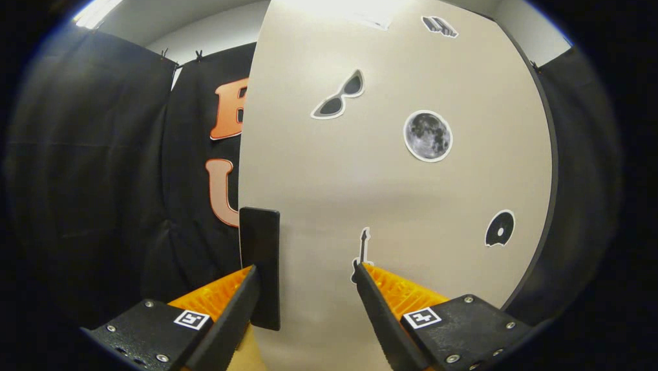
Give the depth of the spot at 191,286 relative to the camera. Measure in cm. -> 72.3 centimetres.
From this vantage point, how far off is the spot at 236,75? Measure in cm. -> 71.3 centimetres.
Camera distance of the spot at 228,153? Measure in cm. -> 70.1 centimetres.
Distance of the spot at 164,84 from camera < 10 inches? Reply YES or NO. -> NO.
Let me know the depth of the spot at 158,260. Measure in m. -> 0.641 metres.
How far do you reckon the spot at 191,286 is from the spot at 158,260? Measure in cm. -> 21.2 centimetres.
